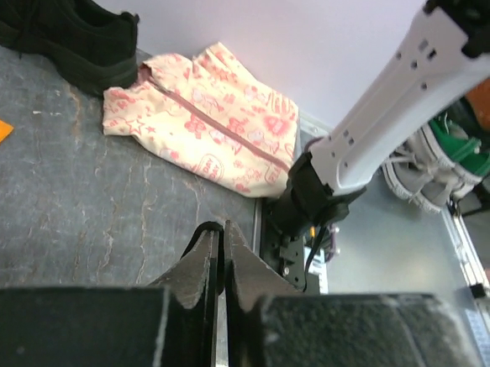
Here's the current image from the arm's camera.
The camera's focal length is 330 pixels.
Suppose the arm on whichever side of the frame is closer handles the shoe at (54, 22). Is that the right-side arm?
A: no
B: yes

A

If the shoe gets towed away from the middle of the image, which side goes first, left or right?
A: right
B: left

B

